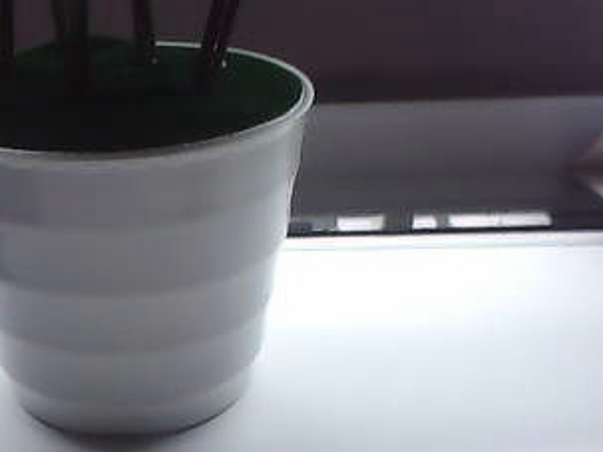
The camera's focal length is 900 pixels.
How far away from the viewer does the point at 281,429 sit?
About 0.379 metres.
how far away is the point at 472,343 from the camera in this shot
About 0.453 metres.
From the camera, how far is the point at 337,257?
About 0.540 metres.
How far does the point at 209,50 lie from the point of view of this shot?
About 0.365 metres.
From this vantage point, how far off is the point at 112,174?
About 0.298 metres.
